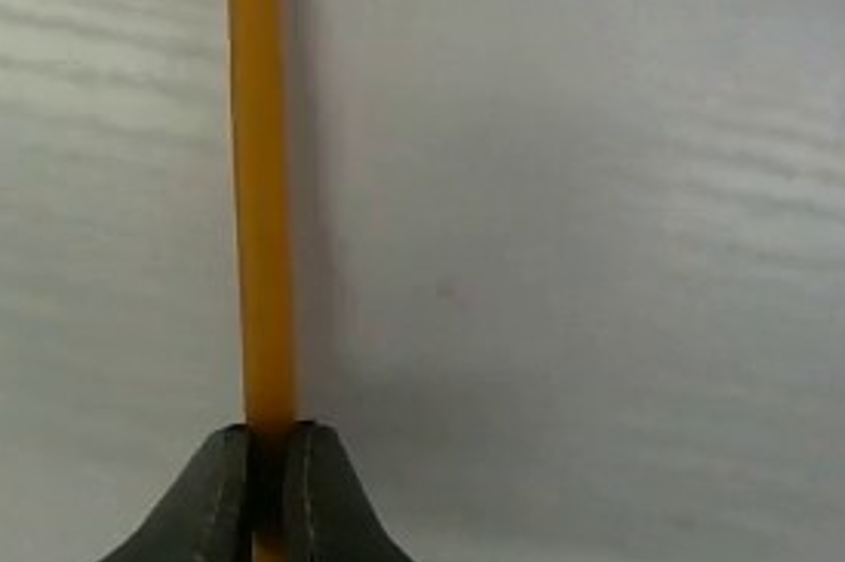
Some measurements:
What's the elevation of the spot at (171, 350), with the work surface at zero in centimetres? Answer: 0
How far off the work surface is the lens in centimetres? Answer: 13
